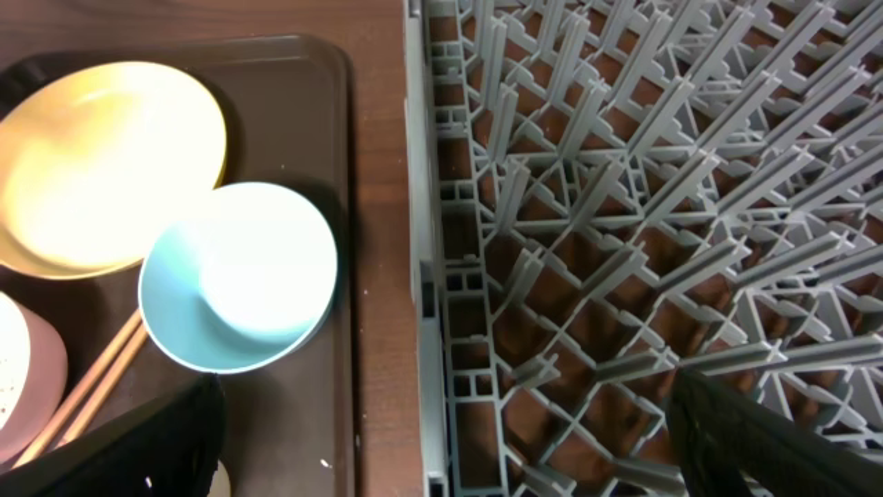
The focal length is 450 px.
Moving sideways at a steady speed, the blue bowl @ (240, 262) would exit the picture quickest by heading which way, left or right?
left
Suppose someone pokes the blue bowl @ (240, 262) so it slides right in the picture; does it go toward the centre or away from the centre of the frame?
toward the centre
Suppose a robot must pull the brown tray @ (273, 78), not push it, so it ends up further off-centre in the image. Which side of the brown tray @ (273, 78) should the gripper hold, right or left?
left
